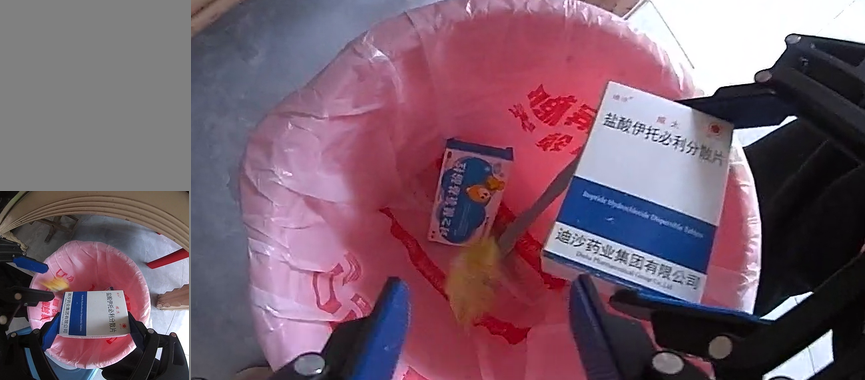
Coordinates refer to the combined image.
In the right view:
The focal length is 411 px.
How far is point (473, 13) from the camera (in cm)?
17.6
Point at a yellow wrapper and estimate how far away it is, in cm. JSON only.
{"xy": [472, 284], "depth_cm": 40.9}
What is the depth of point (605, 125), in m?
0.159
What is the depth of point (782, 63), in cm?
13.6
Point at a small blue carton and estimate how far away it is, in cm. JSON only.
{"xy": [469, 198], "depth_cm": 37.9}
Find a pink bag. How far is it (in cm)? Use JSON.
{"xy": [307, 184], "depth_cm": 17.0}
